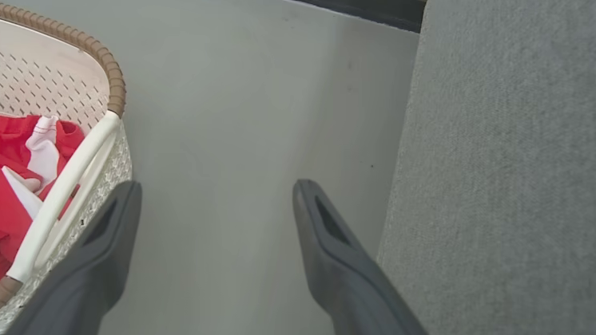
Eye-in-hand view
Prompt: How far from the camera would you say the seat located at (582, 143) is? Use millimeters. Number only.
Response: 119

Prompt: How far back from the lens is point (200, 128)? Use millimeters. Number only.
Response: 418

Prompt: How far do you reckon the seat located at (582, 143) is from the floor located at (232, 63)? Use millimeters. Number only.
Response: 397

Prompt: What depth does the camera see the floor located at (232, 63) at? Use millimeters. Number only.
Response: 464

Prompt: Given point (590, 61) and point (261, 21), return the one farther from the camera.
Response: point (261, 21)

